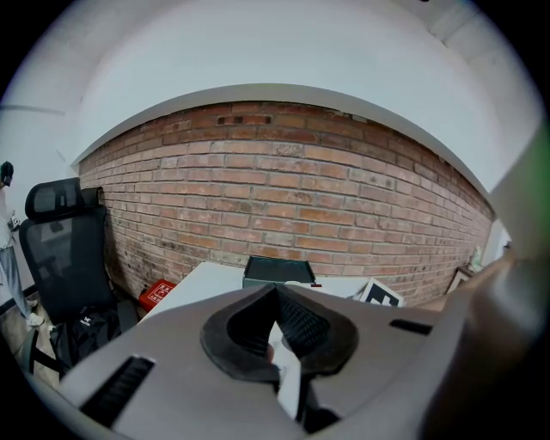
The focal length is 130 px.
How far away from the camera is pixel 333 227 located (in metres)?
0.498

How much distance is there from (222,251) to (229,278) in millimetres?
127

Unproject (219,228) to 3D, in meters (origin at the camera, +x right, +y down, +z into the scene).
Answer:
(-0.236, 0.037, 0.533)

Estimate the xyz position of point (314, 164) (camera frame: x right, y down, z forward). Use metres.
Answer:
(0.153, -0.208, 0.457)

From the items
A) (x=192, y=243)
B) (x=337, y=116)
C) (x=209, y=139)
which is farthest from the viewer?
(x=192, y=243)

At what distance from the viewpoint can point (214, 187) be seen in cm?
50.0

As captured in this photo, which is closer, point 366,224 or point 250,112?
point 250,112

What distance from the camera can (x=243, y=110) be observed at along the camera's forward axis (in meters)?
0.428

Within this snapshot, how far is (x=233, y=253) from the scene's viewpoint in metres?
0.550

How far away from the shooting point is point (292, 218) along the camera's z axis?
0.503 m

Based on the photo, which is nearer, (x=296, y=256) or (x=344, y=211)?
(x=344, y=211)

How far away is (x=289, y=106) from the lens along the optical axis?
41.4 centimetres

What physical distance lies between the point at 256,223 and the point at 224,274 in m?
0.256

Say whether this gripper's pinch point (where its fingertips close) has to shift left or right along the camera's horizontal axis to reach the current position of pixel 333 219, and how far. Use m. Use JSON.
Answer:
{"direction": "right", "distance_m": 0.226}

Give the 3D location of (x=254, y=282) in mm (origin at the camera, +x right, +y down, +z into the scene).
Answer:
(-64, 205, 395)

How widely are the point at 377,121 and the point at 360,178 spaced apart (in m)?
0.245

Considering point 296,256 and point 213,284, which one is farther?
point 296,256

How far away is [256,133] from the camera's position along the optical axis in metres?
0.447

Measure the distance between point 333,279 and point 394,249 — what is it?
344 millimetres

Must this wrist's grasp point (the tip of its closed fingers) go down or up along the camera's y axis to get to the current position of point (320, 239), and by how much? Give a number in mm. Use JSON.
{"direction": "down", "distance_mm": 28}

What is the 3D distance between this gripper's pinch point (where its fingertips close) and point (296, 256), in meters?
0.443

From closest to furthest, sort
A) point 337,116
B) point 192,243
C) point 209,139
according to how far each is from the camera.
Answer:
point 337,116 < point 209,139 < point 192,243

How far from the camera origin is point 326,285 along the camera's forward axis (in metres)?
0.487

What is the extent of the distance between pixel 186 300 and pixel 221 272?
190 millimetres

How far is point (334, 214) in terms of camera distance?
1.599 feet

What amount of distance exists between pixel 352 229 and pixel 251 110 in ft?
2.108

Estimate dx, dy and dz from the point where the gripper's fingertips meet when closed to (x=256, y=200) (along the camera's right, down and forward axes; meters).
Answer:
(-0.078, -0.127, 0.391)
